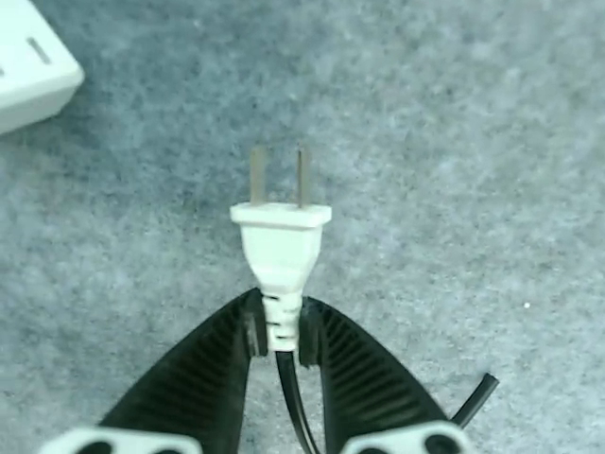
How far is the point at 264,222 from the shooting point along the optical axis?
0.105 metres

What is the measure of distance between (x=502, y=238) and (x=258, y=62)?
9.2 centimetres

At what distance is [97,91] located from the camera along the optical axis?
0.397 ft

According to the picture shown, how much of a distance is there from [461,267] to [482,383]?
0.051m

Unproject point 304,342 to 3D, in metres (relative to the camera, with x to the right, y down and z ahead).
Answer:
(-0.002, 0.031, 0.115)

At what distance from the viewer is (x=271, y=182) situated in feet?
0.428

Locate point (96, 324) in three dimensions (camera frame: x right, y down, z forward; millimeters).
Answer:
(-77, 35, 152)

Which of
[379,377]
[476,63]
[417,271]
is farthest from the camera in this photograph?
[417,271]

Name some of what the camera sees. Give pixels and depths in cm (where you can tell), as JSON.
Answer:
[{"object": "white two-prong plug", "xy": [281, 236], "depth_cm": 10.6}, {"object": "white outlet socket", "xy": [28, 71]}]

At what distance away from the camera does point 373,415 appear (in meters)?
0.082

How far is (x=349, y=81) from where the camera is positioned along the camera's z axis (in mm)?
119

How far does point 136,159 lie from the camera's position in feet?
0.422

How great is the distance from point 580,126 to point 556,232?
33 mm

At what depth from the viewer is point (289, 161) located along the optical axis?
12.8 centimetres

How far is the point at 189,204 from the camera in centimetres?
13.4

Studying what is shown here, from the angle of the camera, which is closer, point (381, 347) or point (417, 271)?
point (381, 347)

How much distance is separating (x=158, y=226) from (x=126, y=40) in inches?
2.15

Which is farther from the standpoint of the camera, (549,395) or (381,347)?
(549,395)
